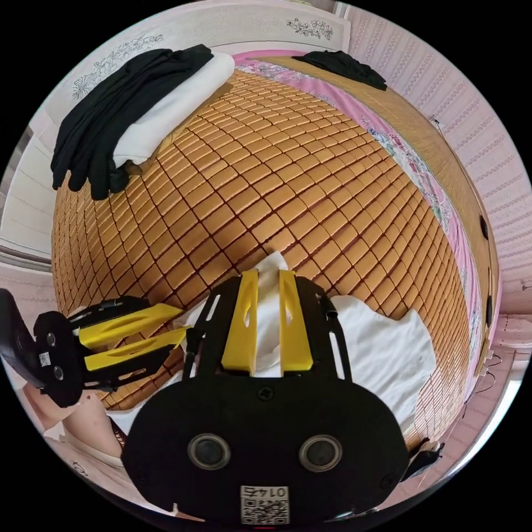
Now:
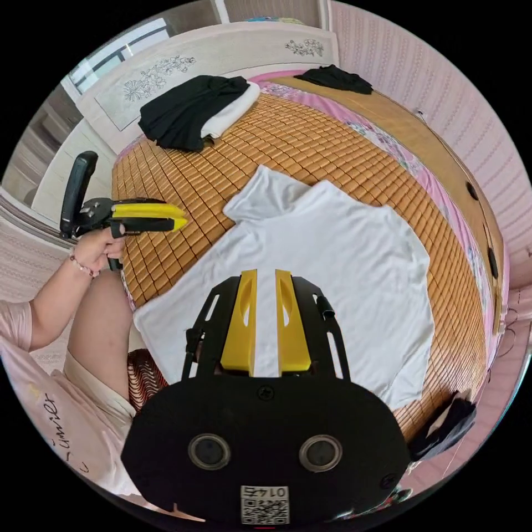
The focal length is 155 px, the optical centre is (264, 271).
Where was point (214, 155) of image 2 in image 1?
[140, 198]
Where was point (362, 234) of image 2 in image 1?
[368, 367]
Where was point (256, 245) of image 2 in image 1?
hidden
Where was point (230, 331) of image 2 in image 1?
on the gripper
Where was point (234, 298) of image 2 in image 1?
on the gripper
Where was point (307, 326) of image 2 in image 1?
on the gripper
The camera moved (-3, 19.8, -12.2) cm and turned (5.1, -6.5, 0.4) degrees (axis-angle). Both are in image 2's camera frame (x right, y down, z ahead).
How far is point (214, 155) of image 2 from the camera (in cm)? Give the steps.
In image 1: (140, 198)
Lens distortion: too large to triangulate
Estimated depth: about 30.8 cm
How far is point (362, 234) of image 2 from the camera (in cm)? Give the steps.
In image 1: (368, 367)
Lens distortion: too large to triangulate
Estimated depth: about 24.3 cm
